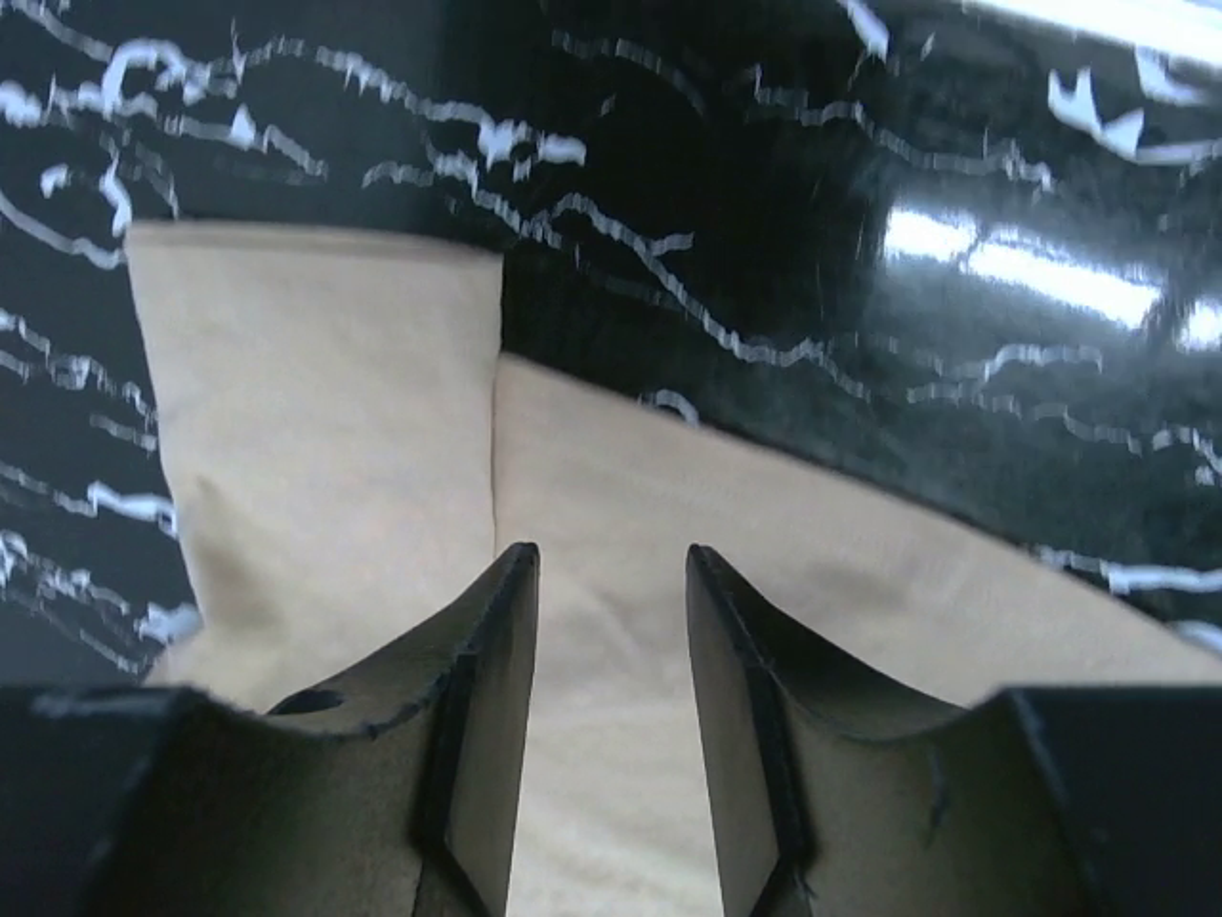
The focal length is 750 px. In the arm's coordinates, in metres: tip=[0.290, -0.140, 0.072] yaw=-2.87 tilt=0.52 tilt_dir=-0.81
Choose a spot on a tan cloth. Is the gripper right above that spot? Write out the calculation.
Tan cloth: pixel (600, 478)
Where the gripper would land: (669, 451)
Gap right in the picture ≈ -0.019 m
Gap up in the picture ≈ -0.010 m
Picture right, in the arm's axes = (cos(yaw), sin(yaw)) = (cos(-2.87), sin(-2.87)) = (-0.963, -0.268)
Picture up, in the arm's axes = (-sin(yaw), cos(yaw)) = (0.268, -0.963)
Move = gap right × picture right + gap up × picture up = -0.019 × (-0.963, -0.268) + (-0.010) × (0.268, -0.963) = (0.016, 0.015) m
Goal = tip + move = (0.290, -0.140) + (0.016, 0.015) = (0.306, -0.125) m
Distance to move = √(0.016² + 0.015²) = 0.022 m
Lined up (within 0.02 m)? 0.022 ≥ 0.02, so no
